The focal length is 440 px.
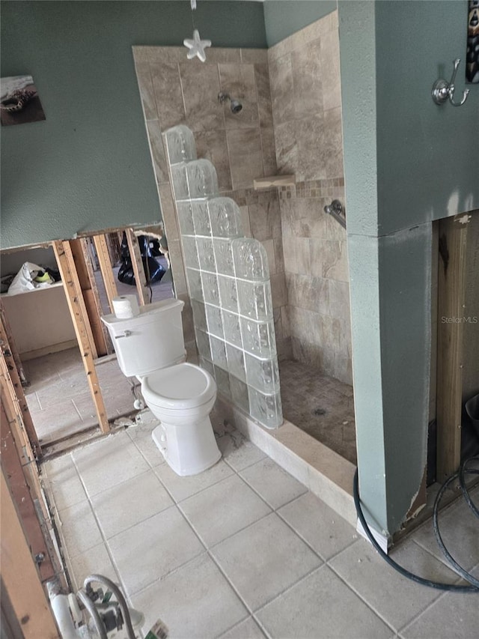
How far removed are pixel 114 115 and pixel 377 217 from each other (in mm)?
1694

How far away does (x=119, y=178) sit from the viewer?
96.8 inches

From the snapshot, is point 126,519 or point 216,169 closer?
point 126,519

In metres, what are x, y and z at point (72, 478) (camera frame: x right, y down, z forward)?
(-0.95, 0.90, 2.49)

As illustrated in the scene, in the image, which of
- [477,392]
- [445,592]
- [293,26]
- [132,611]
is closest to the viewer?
[132,611]

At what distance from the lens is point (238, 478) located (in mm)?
2336

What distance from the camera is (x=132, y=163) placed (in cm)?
248

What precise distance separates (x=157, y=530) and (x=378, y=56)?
2065mm

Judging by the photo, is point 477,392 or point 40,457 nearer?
point 477,392

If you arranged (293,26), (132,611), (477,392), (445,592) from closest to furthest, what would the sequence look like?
(132,611), (445,592), (477,392), (293,26)

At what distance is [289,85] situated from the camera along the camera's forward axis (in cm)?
271

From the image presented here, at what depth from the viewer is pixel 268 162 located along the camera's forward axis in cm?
297

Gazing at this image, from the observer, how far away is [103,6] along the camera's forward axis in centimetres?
220

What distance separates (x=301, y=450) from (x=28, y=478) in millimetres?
1317

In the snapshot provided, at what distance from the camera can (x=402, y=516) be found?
5.85 feet

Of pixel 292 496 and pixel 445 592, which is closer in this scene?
pixel 445 592

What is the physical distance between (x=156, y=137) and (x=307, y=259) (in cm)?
124

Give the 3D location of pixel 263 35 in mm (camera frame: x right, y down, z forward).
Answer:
(147, -1768, 2727)

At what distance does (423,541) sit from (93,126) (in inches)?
99.8

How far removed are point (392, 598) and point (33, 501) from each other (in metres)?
1.30

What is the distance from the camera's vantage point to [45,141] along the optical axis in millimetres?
2248

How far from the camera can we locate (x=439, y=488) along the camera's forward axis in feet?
6.50

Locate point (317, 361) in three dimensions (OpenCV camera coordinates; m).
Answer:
(0.57, 0.31, 3.19)
